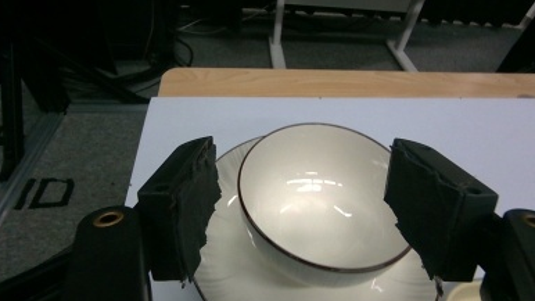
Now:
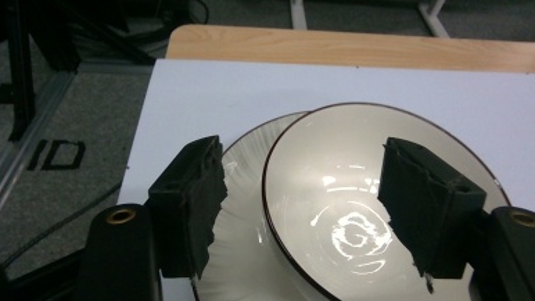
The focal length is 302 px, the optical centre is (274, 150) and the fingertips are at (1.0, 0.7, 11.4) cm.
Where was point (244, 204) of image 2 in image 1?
[223, 212]
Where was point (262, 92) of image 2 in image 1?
[240, 120]
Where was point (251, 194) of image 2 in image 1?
[230, 202]
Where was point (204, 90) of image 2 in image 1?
[192, 121]
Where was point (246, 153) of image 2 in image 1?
[227, 167]
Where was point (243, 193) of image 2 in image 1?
[225, 200]
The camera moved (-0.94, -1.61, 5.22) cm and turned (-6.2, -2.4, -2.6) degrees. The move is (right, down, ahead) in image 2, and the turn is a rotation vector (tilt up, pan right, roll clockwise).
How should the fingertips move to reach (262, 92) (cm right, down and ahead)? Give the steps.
Match in image 1: (240, 120)
Lens distortion: small
Without the rotation = (240, 120) rotated by (6.2, 2.4, 2.6) degrees = (254, 85)
Disparity in x = 254 - 262 = -8 px, too small to triangulate
Depth ≈ 27.3 cm
Right of the camera = (x - centre x) · depth / focal length = (262 - 274) · 27.3 / 302 = -1.1 cm
Down from the camera = (y - centre y) · depth / focal length = (92 - 150) · 27.3 / 302 = -5.2 cm
From the fingertips = (right, down, depth) - fingertips = (-1.1, -5.2, 27.3) - (1.0, 0.7, 11.4) = (-2.1, -5.9, 15.9) cm
Between the fingers? no
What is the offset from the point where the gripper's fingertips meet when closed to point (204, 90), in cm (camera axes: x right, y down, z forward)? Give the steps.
Match in image 1: (192, 121)
Lens distortion: small
Without the rotation = (192, 121) rotated by (6.2, 2.4, 2.6) degrees = (206, 85)
Disparity in y = 85 - 90 = -5 px, too small to triangulate
Depth ≈ 26.7 cm
Right of the camera = (x - centre x) · depth / focal length = (204 - 274) · 26.7 / 302 = -6.2 cm
Down from the camera = (y - centre y) · depth / focal length = (90 - 150) · 26.7 / 302 = -5.3 cm
From the fingertips = (right, down, depth) - fingertips = (-6.2, -5.3, 26.7) - (1.0, 0.7, 11.4) = (-7.2, -6.0, 15.3) cm
Between the fingers? no
